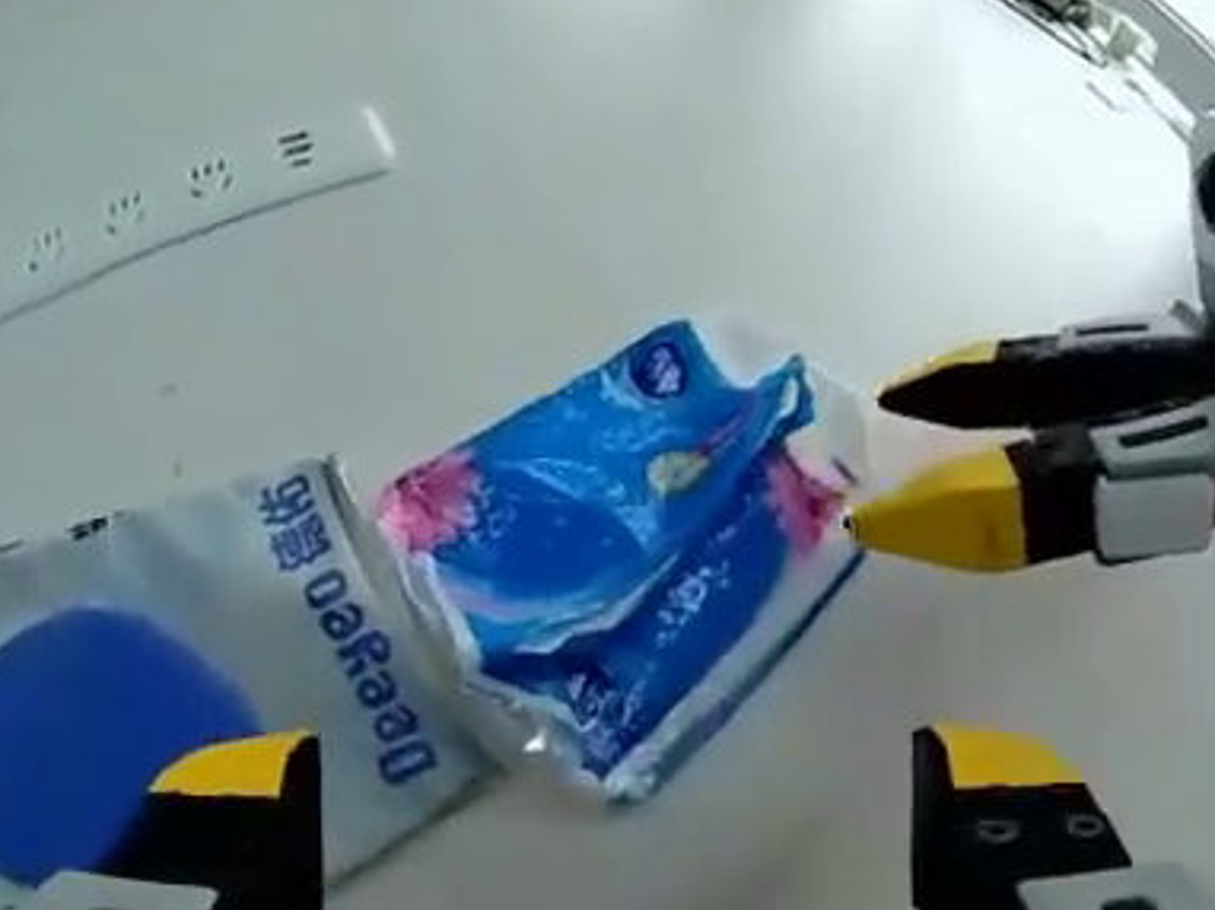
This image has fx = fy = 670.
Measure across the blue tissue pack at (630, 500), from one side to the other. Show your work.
Actual size: about 11.2 cm
Edges: (564, 385), (743, 697)
Size in the image = sqrt((743 - 564)^2 + (697 - 385)^2) = 360 px
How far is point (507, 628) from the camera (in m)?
0.151
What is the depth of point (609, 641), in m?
0.169
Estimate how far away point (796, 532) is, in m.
0.205
